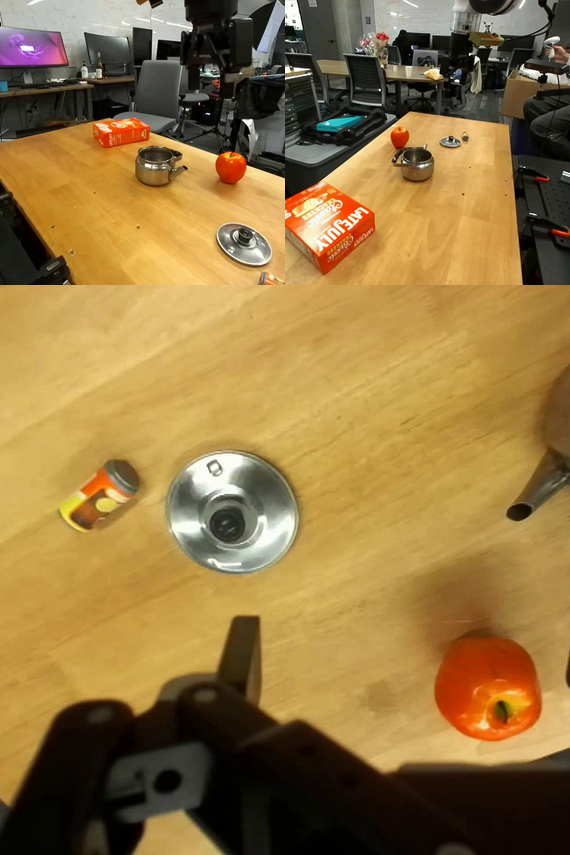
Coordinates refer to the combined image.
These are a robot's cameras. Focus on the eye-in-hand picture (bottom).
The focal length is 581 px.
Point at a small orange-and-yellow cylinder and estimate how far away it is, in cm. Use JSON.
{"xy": [99, 496], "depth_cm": 39.5}
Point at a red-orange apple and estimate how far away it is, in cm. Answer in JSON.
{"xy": [489, 689], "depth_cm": 40.3}
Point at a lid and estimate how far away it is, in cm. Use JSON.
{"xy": [232, 511], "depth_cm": 40.0}
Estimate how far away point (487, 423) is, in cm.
40.1
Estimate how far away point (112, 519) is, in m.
0.43
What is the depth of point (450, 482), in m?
0.42
